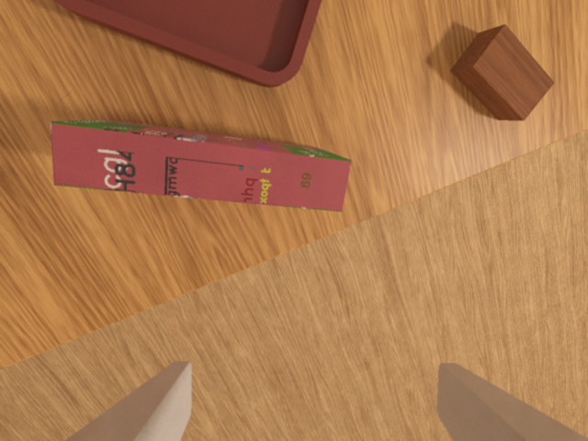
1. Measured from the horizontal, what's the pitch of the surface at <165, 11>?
approximately 0°
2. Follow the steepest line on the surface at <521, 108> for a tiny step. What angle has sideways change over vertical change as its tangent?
approximately 89°
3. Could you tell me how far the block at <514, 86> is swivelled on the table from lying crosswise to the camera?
approximately 36°
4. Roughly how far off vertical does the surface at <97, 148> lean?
approximately 90°
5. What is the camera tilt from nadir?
approximately 20°
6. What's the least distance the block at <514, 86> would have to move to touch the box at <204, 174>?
approximately 13.4 centimetres
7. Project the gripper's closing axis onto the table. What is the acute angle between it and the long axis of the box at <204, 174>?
approximately 7°
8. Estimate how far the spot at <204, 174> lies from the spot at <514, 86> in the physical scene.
approximately 26.2 centimetres
